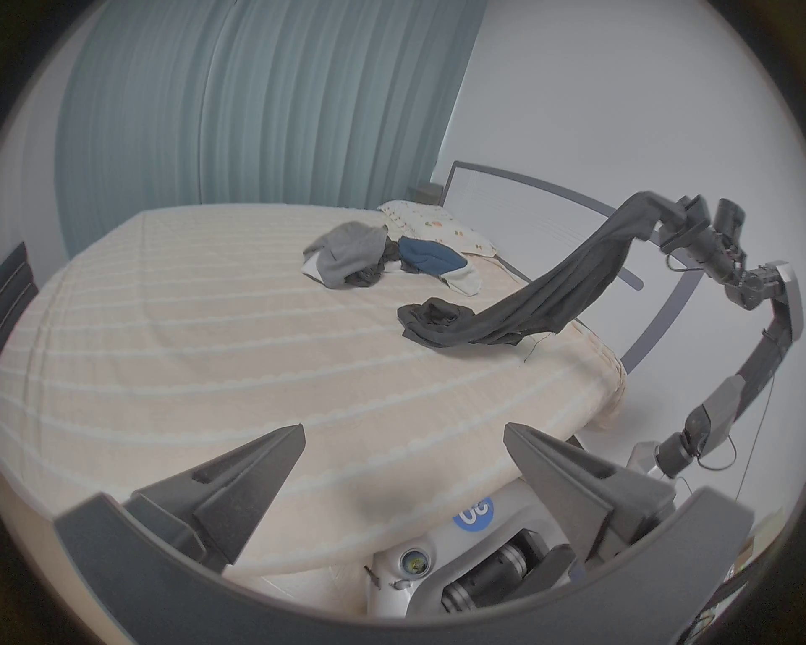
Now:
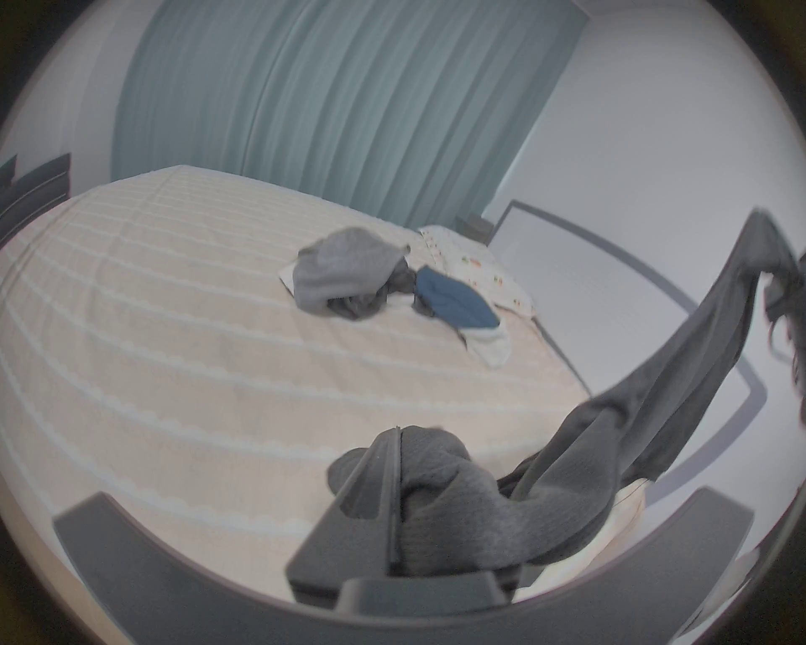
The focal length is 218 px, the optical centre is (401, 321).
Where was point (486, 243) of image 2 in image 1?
[441, 204]
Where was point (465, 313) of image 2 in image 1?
[442, 262]
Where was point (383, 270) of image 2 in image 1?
[380, 246]
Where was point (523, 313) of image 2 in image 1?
[486, 254]
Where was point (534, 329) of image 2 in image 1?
[498, 264]
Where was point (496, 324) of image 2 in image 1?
[465, 263]
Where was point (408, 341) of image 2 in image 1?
[408, 290]
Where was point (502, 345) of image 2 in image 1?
[474, 277]
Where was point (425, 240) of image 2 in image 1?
[388, 215]
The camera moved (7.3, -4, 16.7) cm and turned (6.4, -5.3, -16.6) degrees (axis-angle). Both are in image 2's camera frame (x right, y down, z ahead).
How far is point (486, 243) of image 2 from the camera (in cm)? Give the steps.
In image 1: (441, 204)
Lens distortion: too large to triangulate
Estimated depth ≈ 129.9 cm
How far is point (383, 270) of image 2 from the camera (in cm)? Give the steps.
In image 1: (380, 246)
Lens distortion: small
With the camera's turn undone = (380, 246) rotated by (-6.4, 5.3, 16.6) degrees = (418, 272)
Shift in x = 418 - 383 = 35 px
Pixels from centre = 418 - 401 = 17 px
Depth = (focal length × move right - pixels from centre × move ahead) / shift = (218 × 7.3 - 17 × 16.7) / 35 = (1591.4 - 283.9) / 35 = 1307.5 / 35 = 37.4 cm
